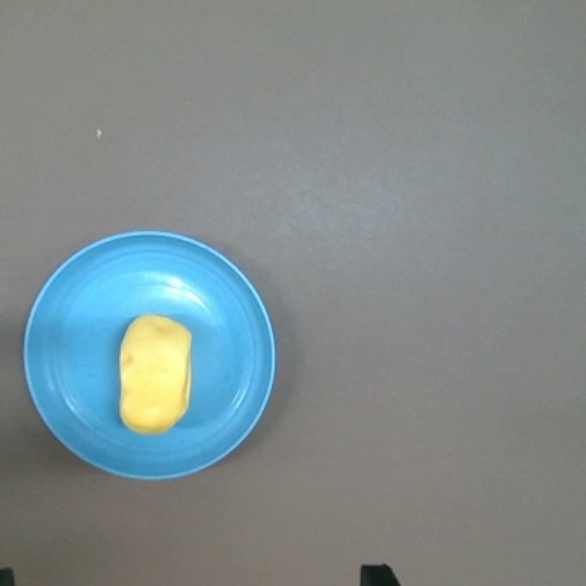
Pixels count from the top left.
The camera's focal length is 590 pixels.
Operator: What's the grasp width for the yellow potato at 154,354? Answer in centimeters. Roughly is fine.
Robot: 5 cm
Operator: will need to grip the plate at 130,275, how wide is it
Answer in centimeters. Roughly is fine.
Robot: 19 cm
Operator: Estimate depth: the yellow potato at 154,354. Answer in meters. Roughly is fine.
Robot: 0.43 m
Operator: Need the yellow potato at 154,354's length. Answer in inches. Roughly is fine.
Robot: 4 in
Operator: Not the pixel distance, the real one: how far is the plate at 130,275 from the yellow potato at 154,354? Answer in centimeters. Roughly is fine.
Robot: 7 cm
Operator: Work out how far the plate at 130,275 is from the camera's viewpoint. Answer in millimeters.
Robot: 461 mm
